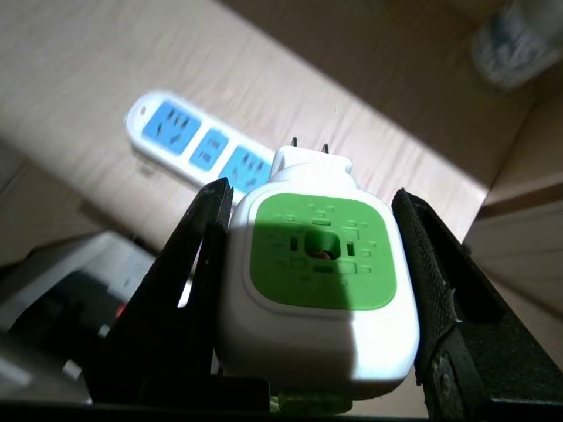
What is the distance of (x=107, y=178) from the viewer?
0.994ft

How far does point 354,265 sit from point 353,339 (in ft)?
0.053

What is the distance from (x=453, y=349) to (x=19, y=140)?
0.351 metres

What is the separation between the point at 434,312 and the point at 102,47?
350mm

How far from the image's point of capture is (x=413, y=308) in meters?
0.082

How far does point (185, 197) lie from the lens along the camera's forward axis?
305 millimetres

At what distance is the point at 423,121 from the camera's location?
354mm

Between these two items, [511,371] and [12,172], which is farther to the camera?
[12,172]

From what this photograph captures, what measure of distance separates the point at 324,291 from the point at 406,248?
0.032m

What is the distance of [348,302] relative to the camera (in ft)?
0.256

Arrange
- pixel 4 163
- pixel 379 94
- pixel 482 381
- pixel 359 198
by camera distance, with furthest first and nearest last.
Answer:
pixel 4 163 → pixel 379 94 → pixel 359 198 → pixel 482 381

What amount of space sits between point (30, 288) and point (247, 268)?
79.3 cm

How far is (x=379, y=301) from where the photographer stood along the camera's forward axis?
0.079m

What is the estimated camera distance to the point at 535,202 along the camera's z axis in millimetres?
295

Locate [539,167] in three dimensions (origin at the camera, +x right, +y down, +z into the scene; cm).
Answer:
(20.2, -3.4, 29.5)

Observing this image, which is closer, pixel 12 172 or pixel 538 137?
pixel 538 137

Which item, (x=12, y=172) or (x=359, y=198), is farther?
(x=12, y=172)

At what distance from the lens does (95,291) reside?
76.3 cm

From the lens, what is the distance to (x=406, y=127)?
0.350m

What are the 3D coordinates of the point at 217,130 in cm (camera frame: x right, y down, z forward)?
(-4.9, -6.2, 29.1)

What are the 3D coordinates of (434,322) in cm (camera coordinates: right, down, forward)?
(3.2, 2.4, 8.0)

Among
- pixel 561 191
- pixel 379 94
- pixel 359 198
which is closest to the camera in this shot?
pixel 359 198

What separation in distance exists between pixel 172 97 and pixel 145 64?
0.205 ft
